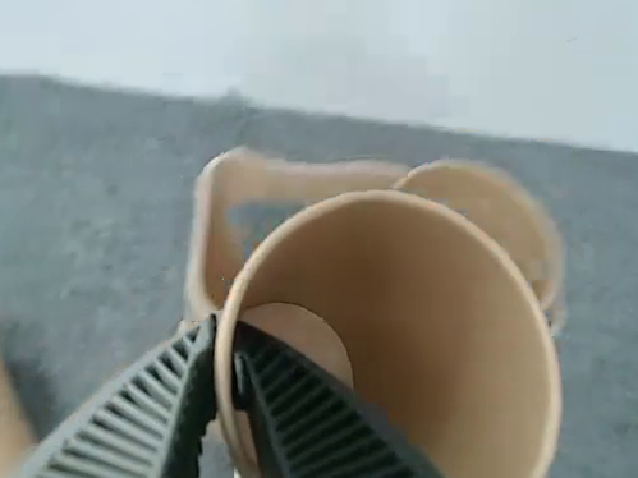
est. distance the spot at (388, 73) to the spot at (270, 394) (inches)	15.8
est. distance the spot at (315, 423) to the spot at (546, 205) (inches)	17.8
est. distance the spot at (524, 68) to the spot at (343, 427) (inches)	17.2
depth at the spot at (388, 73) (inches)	18.4
